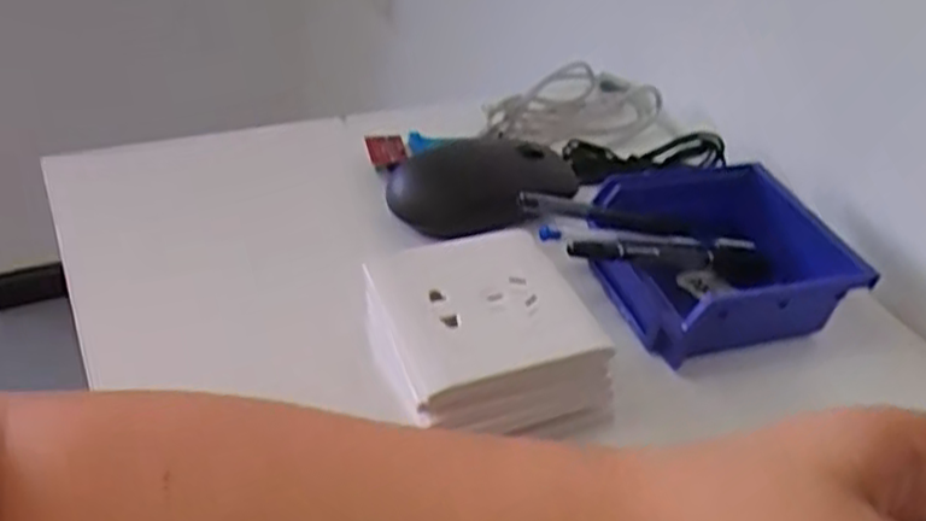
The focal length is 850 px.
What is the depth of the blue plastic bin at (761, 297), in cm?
44.8
